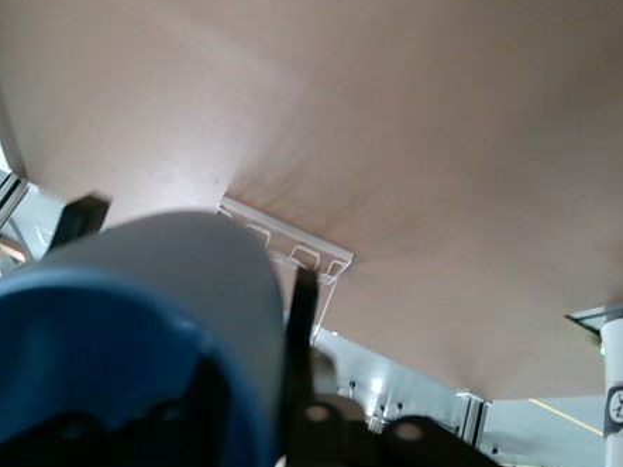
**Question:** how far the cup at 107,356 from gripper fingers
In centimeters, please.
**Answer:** about 6 centimeters

